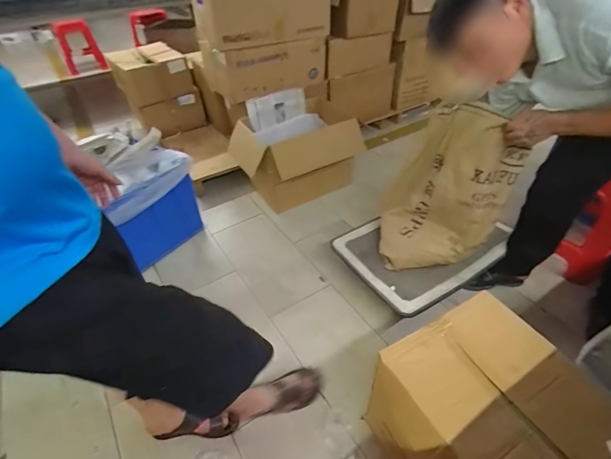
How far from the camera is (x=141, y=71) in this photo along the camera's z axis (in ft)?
6.77

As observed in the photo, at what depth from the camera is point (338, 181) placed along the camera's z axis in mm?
1951

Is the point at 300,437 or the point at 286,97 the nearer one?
the point at 300,437

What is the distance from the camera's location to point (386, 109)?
101.47 inches

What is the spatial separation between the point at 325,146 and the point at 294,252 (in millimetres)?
586

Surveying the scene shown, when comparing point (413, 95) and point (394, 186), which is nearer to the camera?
point (394, 186)

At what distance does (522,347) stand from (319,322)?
0.72 meters

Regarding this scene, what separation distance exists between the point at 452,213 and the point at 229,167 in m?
1.29

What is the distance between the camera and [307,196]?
6.110ft

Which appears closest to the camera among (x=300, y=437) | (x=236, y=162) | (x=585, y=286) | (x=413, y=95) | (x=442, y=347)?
(x=442, y=347)

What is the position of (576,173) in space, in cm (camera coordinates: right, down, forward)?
(89.9, -18.6, 114.8)

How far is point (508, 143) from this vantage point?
1.05 meters

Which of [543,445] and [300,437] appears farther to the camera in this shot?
[300,437]

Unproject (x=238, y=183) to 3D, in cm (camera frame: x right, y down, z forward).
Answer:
(-41.4, -28.3, 213.1)

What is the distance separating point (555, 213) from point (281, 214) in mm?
1174

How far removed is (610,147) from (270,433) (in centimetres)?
137.0

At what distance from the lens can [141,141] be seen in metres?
1.53

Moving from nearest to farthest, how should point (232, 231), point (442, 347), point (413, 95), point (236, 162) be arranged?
1. point (442, 347)
2. point (232, 231)
3. point (236, 162)
4. point (413, 95)

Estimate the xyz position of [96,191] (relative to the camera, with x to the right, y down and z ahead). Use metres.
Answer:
(-0.481, -0.087, 0.797)

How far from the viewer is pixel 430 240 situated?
4.323ft

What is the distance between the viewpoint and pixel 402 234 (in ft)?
4.60

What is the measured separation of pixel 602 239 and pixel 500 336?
860 millimetres

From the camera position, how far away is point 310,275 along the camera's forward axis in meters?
1.50
